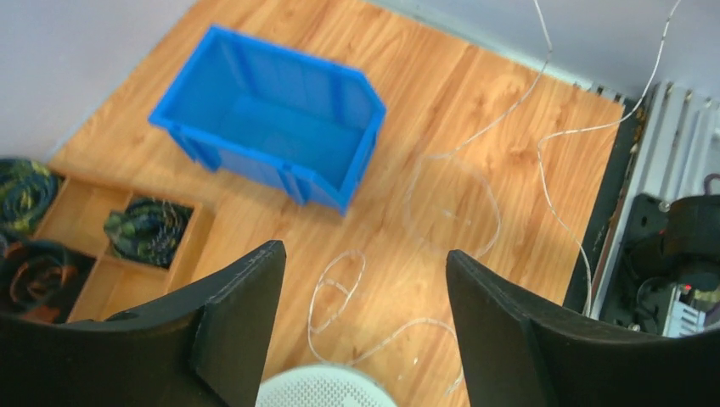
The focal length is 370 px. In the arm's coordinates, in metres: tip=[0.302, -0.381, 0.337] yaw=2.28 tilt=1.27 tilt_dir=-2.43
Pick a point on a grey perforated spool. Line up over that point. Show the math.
Grey perforated spool: at (318, 385)
Going straight down, the gripper lands at: (367, 325)
Error right in the image ~ -0.047 m
Error up in the image ~ -0.064 m
Image right, in the arm's axes = (cos(yaw), sin(yaw)) = (cos(2.28), sin(2.28)) = (-0.651, 0.759)
Image up, in the arm's axes = (-sin(yaw), cos(yaw)) = (-0.759, -0.651)
Move = error right * image right + error up * image up = -0.047 * (-0.651, 0.759) + (-0.064) * (-0.759, -0.651) = (0.079, 0.006) m
Target = tip + move = (0.302, -0.381) + (0.079, 0.006) = (0.381, -0.375) m
Distance to move = sqrt(0.079**2 + 0.006**2) = 0.079 m
Lined up already (within 0.02 m)? 0.079 >= 0.02, so no
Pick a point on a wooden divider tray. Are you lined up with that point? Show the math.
Wooden divider tray: at (126, 283)
Going straight down, the gripper lands at: (367, 325)
Error right in the image ~ -0.300 m
Error up in the image ~ 0.042 m
Image right, in the arm's axes = (cos(yaw), sin(yaw)) = (cos(2.28), sin(2.28)) = (-0.651, 0.759)
Image up, in the arm's axes = (-sin(yaw), cos(yaw)) = (-0.759, -0.651)
Move = error right * image right + error up * image up = -0.300 * (-0.651, 0.759) + 0.042 * (-0.759, -0.651) = (0.163, -0.255) m
Target = tip + move = (0.302, -0.381) + (0.163, -0.255) = (0.465, -0.636) m
Distance to move = sqrt(0.163**2 + (-0.255)**2) = 0.303 m
Lined up (within 0.02 m)? 0.303 >= 0.02, so no
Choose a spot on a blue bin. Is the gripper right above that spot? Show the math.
Blue bin: at (271, 114)
Going straight down, the gripper lands at: (367, 325)
Error right in the image ~ -0.148 m
Error up in the image ~ 0.294 m
Image right, in the arm's axes = (cos(yaw), sin(yaw)) = (cos(2.28), sin(2.28)) = (-0.651, 0.759)
Image up, in the arm's axes = (-sin(yaw), cos(yaw)) = (-0.759, -0.651)
Move = error right * image right + error up * image up = -0.148 * (-0.651, 0.759) + 0.294 * (-0.759, -0.651) = (-0.127, -0.304) m
Target = tip + move = (0.302, -0.381) + (-0.127, -0.304) = (0.175, -0.685) m
Distance to move = sqrt((-0.127)**2 + (-0.304)**2) = 0.329 m
Lined up (within 0.02 m)? 0.329 >= 0.02, so no
